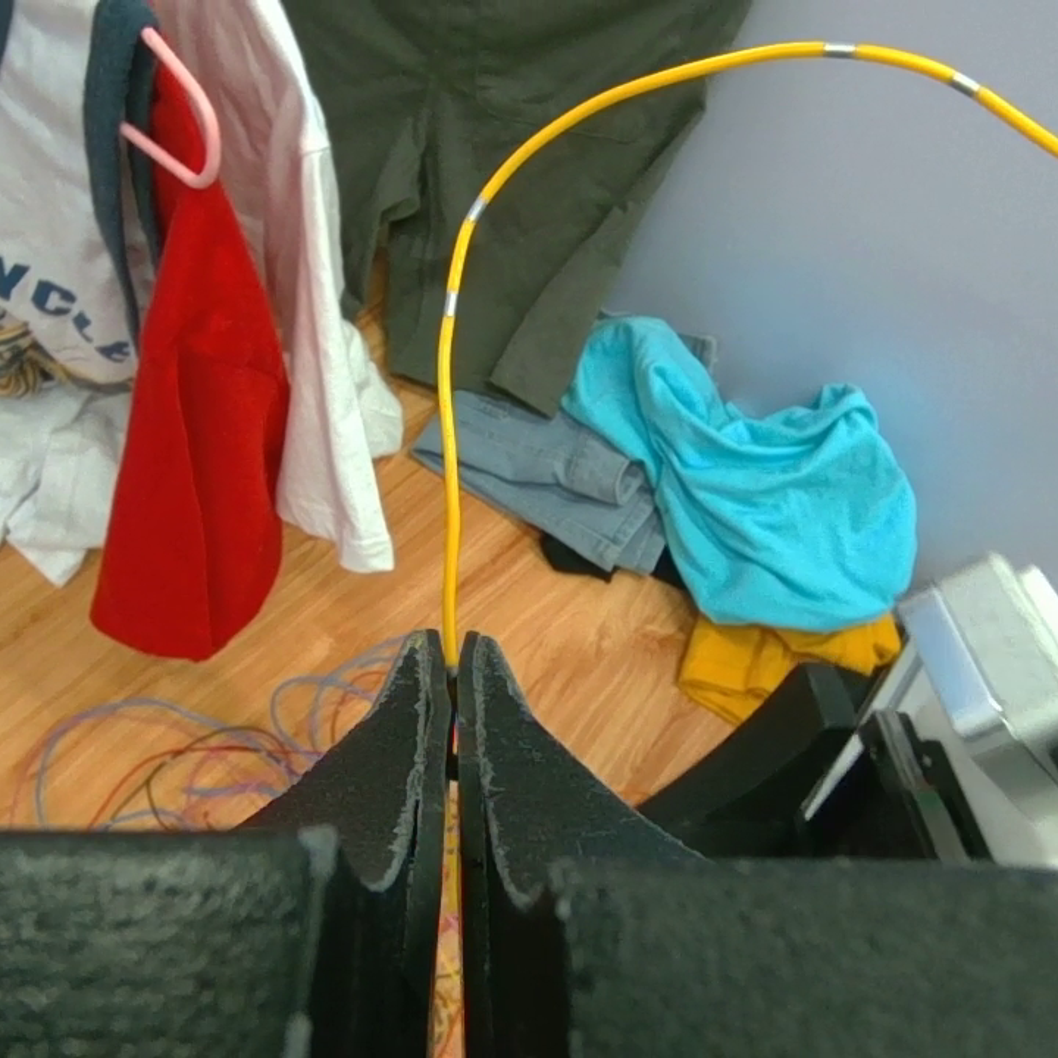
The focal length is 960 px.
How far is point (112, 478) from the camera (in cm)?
66.6
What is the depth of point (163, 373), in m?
0.368
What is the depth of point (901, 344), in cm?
71.0
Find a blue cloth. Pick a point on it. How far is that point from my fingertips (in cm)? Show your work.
Where the fingertips would meet: at (455, 660), depth ≈ 14.9 cm
Blue cloth: at (782, 487), depth ≈ 72.7 cm
Forward = object depth − fingertip depth = 72.7 − 14.9 = 57.8 cm
Right of the fingertips ≈ 24.7 cm
Down from the fingertips ≈ -5.8 cm
Distance = √(forward² + right² + down²) = √(57.8² + 24.7² + (-5.8)²) = 63.1 cm
